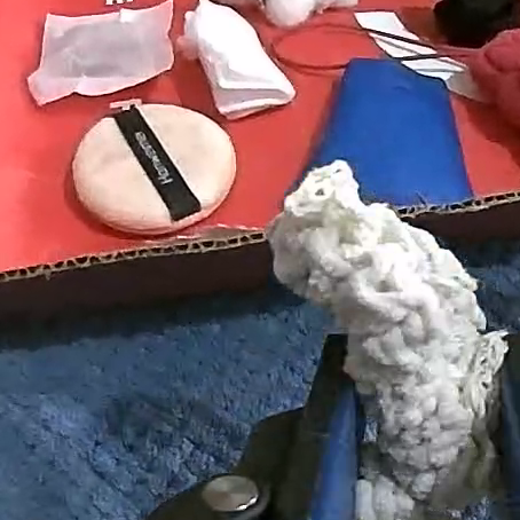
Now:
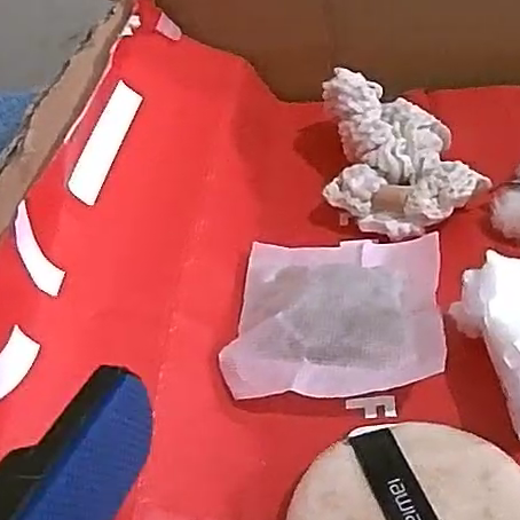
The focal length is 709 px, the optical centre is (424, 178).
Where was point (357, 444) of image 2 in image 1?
[116, 116]
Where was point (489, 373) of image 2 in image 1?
[202, 77]
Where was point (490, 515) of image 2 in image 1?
[198, 148]
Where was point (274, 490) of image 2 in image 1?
[64, 150]
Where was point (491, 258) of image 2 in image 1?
[201, 5]
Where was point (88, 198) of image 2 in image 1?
out of view
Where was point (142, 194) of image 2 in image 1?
out of view
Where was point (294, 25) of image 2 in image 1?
out of view
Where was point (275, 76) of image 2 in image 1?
out of view
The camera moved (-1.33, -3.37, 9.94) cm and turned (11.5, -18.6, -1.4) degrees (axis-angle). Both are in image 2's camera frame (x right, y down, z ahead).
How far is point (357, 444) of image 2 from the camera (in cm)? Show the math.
Same point in image 1: (116, 116)
Lens distortion: too large to triangulate
Depth by eye ≈ 14.7 cm
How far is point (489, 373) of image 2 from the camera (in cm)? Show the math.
Same point in image 1: (202, 77)
Lens distortion: too large to triangulate
Depth by eye ≈ 17.6 cm
